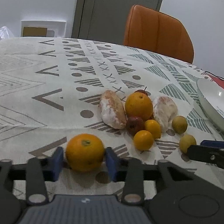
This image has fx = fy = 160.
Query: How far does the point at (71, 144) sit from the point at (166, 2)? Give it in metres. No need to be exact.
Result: 1.83 m
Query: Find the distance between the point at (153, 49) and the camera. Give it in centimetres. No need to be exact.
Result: 81 cm
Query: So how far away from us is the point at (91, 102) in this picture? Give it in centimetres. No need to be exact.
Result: 23 cm
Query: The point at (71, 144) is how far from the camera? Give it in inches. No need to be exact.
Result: 6 in
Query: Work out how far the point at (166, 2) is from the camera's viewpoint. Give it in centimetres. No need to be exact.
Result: 138 cm
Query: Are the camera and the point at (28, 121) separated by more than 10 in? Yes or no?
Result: no
